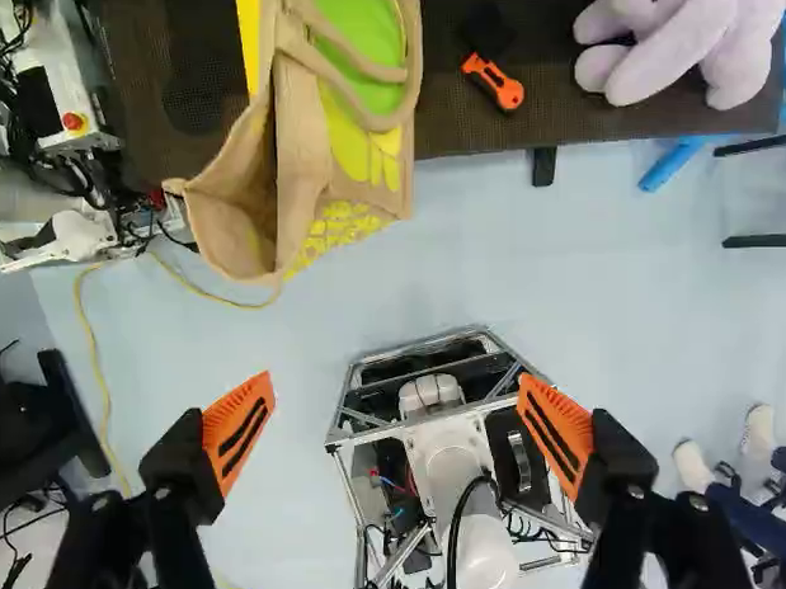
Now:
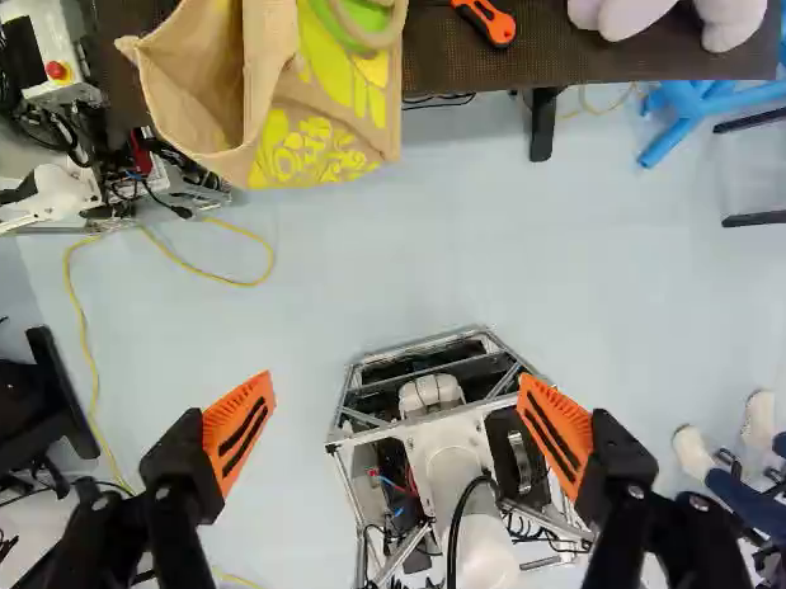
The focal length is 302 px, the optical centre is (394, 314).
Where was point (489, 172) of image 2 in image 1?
[492, 196]
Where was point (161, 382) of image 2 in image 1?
[171, 402]
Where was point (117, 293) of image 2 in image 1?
[127, 316]
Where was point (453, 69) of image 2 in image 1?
[463, 131]
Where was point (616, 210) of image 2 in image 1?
[617, 232]
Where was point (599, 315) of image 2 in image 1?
[601, 334]
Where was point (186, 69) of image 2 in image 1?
[224, 188]
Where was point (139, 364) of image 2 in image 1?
[149, 385]
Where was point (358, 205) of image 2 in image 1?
hidden
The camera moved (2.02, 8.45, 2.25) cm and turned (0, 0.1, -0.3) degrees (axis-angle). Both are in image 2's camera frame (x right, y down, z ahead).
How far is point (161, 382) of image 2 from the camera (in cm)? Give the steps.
In image 1: (171, 402)
Lens distortion: small
Corrected for the turn = (171, 402) rotated by (0, -0.1, 0.3) degrees = (170, 401)
Disparity in y = 401 - 382 = 19 px
Pixels from centre = 401 - 314 = 87 px
Depth = (focal length * move down - pixels from centre * move ahead) / disparity = (302 * 8.45 - 87 * 2.25) / 19 = (2551.9 - 195.75) / 19 = 2356.15 / 19 = 124.0 cm
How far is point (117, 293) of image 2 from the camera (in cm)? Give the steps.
In image 1: (127, 316)
Lens distortion: small
Corrected for the turn = (127, 316) rotated by (0, -0.1, 0.3) degrees = (126, 315)
Disparity in y = 315 - 293 = 22 px
Pixels from centre = 315 - 314 = 1 px
Depth = (focal length * move down - pixels from centre * move ahead) / disparity = (302 * 8.45 - 1 * 2.25) / 22 = (2551.9 - 2.25) / 22 = 2549.65 / 22 = 115.9 cm
